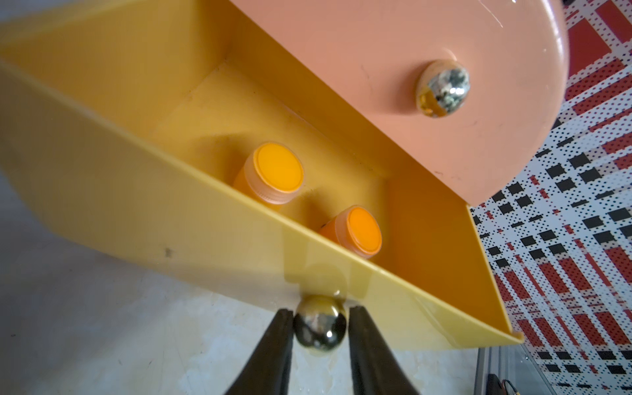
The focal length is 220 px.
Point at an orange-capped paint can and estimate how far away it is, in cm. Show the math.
Pixel: (352, 229)
Endpoints: (335, 217), (382, 242)
Size in pixels = √((382 − 335)² + (242 − 217)²) = 53 px
True size ≈ 3.5 cm
Distance from the camera = focal length × true size ÷ size in pixels = 220 × 3.5 ÷ 53 = 14.5 cm
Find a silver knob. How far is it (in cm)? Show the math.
Pixel: (442, 89)
Endpoints: (419, 77), (464, 99)
Size in pixels = √((464 − 419)² + (99 − 77)²) = 50 px
True size ≈ 2.1 cm
Distance from the camera = focal length × true size ÷ size in pixels = 220 × 2.1 ÷ 50 = 9.2 cm
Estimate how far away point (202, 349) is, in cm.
17.5
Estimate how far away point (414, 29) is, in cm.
9.1
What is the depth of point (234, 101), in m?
0.16
